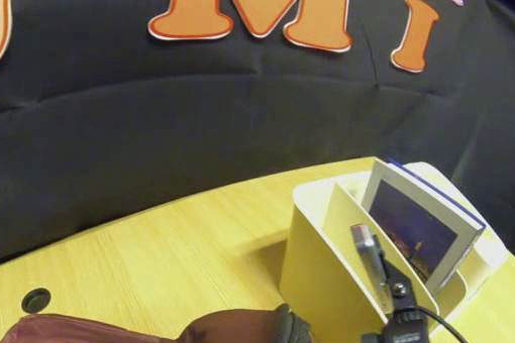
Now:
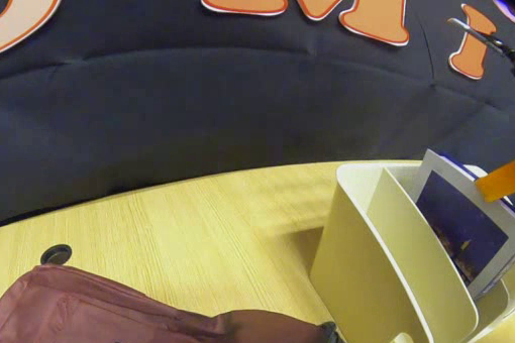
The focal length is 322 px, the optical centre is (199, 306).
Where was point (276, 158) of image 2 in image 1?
[230, 178]
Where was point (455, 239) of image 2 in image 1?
[409, 241]
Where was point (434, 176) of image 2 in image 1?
[383, 184]
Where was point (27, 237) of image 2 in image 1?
[3, 283]
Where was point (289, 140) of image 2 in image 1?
[241, 159]
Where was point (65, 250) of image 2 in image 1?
[43, 294]
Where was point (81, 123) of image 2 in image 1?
[41, 166]
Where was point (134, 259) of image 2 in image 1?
[110, 294]
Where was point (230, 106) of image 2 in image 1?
[182, 134]
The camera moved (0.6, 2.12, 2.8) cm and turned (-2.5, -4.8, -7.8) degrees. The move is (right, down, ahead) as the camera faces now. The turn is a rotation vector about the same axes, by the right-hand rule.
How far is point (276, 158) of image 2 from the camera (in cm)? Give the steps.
Same point in image 1: (230, 178)
Lens distortion: too large to triangulate
Depth by eye ≈ 59.2 cm
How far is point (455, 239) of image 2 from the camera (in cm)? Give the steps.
Same point in image 1: (409, 241)
Lens distortion: too large to triangulate
Depth by eye ≈ 29.3 cm
